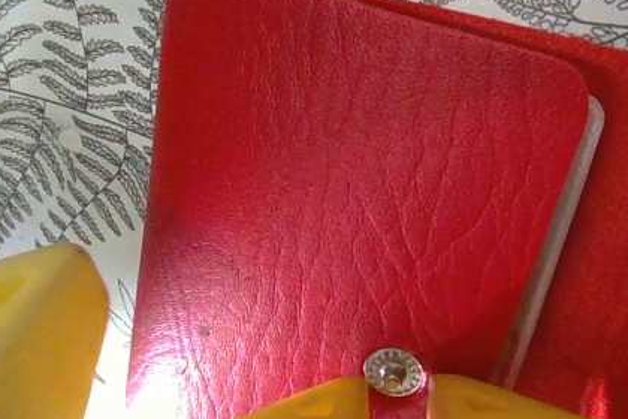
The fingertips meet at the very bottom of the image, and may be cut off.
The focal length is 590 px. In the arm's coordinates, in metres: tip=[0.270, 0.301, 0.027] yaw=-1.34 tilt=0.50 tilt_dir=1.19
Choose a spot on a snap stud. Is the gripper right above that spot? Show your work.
Snap stud: pixel (392, 373)
Spot straight below the gripper: (406, 396)
Error right in the image ≈ -0.002 m
Error up in the image ≈ 0.004 m
Image right, in the arm's axes = (cos(yaw), sin(yaw)) = (cos(-1.34), sin(-1.34)) = (0.229, -0.973)
Image up, in the arm's axes = (-sin(yaw), cos(yaw)) = (0.973, 0.229)
Move = error right × image right + error up × image up = -0.002 × (0.229, -0.973) + 0.004 × (0.973, 0.229) = (0.003, 0.003) m
Target = tip + move = (0.270, 0.301) + (0.003, 0.003) = (0.273, 0.304) m
Distance to move = √(0.003² + 0.003²) = 0.004 m
Lined up (within 0.02 m)? 0.004 < 0.02, so yes
